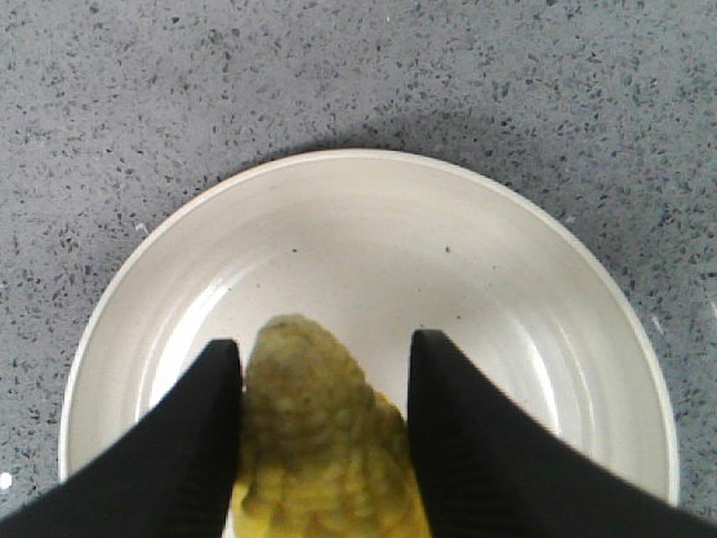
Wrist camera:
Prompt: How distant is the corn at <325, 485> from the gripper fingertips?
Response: Estimated at 18 millimeters.

